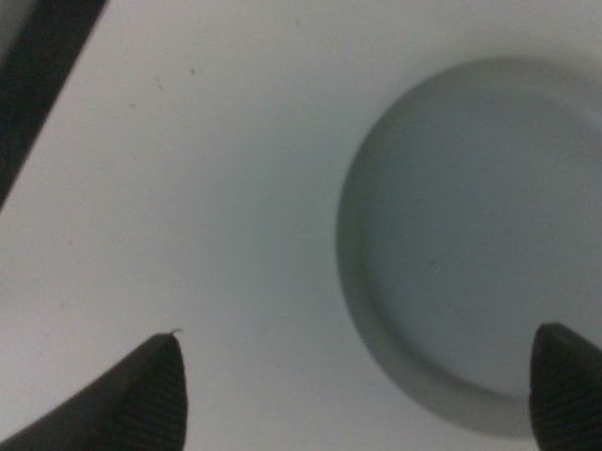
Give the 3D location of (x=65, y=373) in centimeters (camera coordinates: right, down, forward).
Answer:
(-10.6, 6.7, 26.6)

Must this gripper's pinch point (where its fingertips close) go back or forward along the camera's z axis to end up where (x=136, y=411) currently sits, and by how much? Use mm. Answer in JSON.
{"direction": "back", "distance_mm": 23}

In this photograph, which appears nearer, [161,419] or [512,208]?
[161,419]

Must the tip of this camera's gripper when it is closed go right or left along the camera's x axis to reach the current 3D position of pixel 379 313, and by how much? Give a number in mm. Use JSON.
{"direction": "right", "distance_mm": 25}

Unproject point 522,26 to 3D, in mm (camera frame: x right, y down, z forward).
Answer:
(117, -105, 293)

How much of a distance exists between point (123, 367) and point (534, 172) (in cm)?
24.3

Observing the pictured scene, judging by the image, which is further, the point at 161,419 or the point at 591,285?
the point at 591,285

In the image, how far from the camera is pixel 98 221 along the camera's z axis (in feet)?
0.891

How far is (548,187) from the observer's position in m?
0.285

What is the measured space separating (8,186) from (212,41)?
11.6 centimetres

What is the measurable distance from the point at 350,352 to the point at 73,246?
5.45 inches

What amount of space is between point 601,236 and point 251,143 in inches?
7.30

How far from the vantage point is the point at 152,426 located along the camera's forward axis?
0.102 meters

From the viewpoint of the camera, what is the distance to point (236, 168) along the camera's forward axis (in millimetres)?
277

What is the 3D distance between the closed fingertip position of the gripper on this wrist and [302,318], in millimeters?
158

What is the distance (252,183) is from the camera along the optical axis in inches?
10.91

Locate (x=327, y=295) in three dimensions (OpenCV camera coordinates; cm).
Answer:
(1.3, 3.4, 27.6)

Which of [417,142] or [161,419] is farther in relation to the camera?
[417,142]

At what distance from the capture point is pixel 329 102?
0.925 feet

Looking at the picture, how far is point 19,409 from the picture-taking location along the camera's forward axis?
263 mm

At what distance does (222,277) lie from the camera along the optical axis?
0.273 m

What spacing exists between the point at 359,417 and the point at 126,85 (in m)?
0.194

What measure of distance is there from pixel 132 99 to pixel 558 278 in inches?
8.99

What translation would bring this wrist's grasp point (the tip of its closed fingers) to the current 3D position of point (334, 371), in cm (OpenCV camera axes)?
(0.3, 4.2, 15.6)

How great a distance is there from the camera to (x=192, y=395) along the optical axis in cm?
26.9
